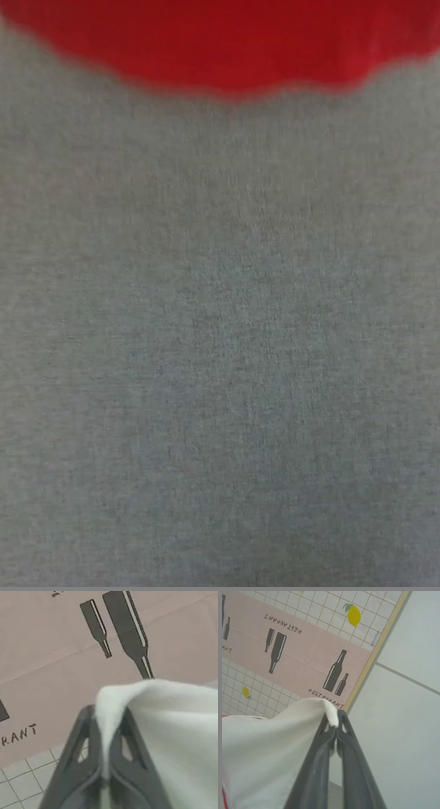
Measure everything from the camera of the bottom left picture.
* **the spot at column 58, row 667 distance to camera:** 47.9 cm
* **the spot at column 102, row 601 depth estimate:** 46.2 cm
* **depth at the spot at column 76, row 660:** 48.0 cm
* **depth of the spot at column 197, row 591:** 47.5 cm
